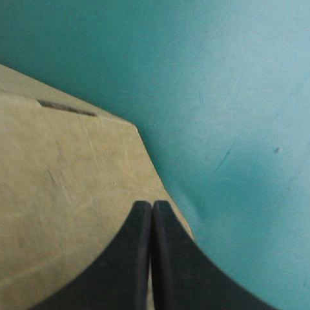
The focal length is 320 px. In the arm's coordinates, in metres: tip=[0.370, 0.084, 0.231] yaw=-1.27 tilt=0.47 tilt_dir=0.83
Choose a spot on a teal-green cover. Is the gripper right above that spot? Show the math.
Teal-green cover: pixel (252, 97)
Where the gripper would land: (195, 185)
Error right in the image ≈ 0.047 m
Error up in the image ≈ 0.075 m
Image right, in the arm's axes = (cos(yaw), sin(yaw)) = (cos(-1.27), sin(-1.27)) = (0.296, -0.955)
Image up, in the arm's axes = (-sin(yaw), cos(yaw)) = (0.955, 0.296)
Move = error right · image right + error up · image up = 0.047 · (0.296, -0.955) + 0.075 · (0.955, 0.296) = (0.086, -0.023) m
Goal = tip + move = (0.370, 0.084) + (0.086, -0.023) = (0.456, 0.061) m
Distance to move = √(0.086² + (-0.023)²) = 0.089 m
Lined up (within 0.02 m)? 0.089 ≥ 0.02, so no
